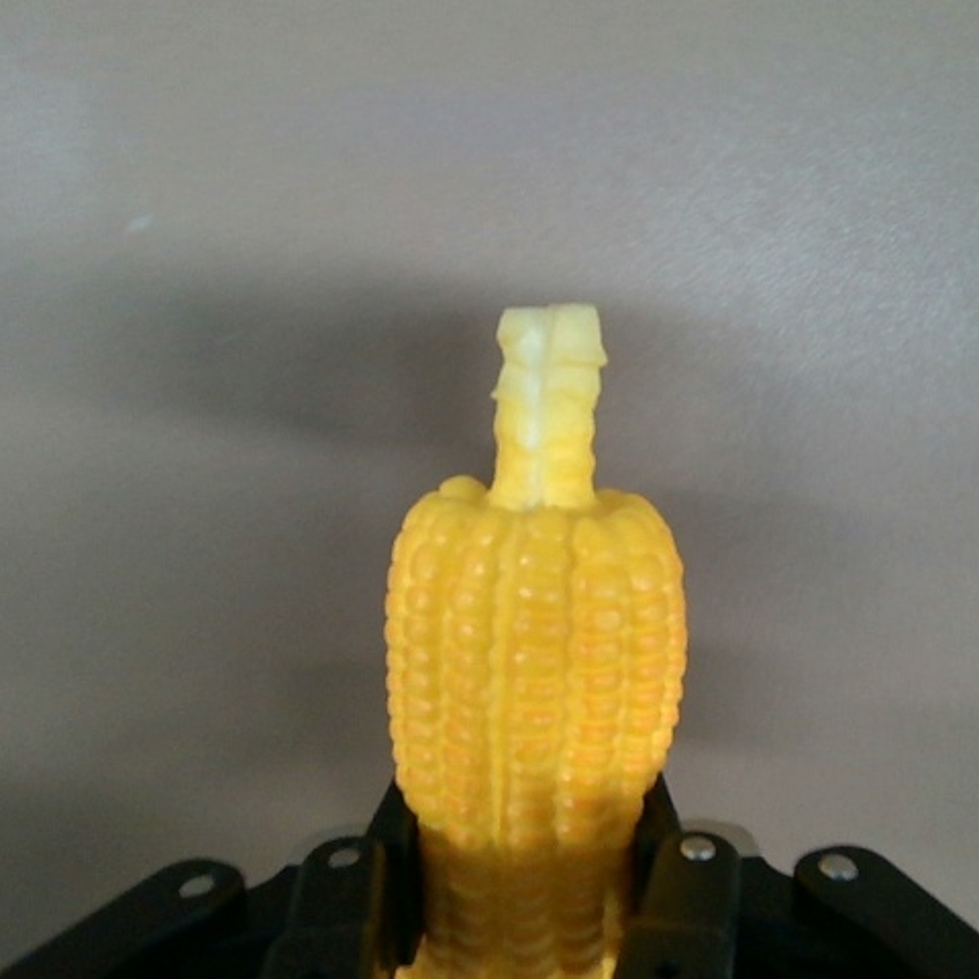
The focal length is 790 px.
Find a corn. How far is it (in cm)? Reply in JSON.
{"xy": [533, 590], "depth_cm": 11.8}
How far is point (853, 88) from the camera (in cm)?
16.6
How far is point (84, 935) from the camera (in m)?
0.097
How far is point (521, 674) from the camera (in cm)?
11.8
